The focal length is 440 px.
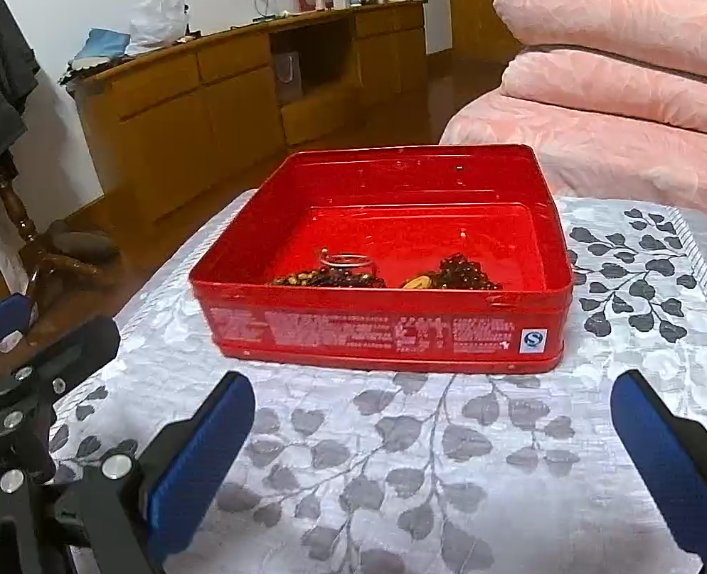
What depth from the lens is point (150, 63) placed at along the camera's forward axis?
1.31 metres

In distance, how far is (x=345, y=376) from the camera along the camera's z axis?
28.7cm

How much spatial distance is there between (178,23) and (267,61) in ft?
1.47

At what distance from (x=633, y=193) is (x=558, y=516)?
653 millimetres

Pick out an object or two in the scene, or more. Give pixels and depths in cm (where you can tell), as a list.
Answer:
- silver ring [347,260]
- grey leaf-patterned cloth [432,466]: 22.2 cm
- red tin box [383,334]: 26.3 cm
- coat stand [13,207]

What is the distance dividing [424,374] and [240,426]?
7.28 inches

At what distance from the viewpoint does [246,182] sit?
175.7 centimetres

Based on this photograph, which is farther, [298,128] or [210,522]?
[298,128]

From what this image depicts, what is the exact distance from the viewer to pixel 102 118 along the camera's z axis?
137.6 cm

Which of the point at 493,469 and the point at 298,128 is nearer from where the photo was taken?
the point at 493,469

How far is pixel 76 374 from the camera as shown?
0.422ft

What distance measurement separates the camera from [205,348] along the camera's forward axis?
12.91 inches

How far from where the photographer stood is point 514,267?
350mm

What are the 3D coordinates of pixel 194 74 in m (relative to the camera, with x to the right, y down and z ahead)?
(-0.646, -0.791, 1.469)

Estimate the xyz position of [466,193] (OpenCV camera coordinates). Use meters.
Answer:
(0.114, -0.096, 0.430)

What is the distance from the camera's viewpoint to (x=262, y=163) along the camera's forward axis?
74.15 inches

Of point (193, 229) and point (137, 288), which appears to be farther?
point (193, 229)

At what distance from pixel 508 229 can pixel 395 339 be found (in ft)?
0.66
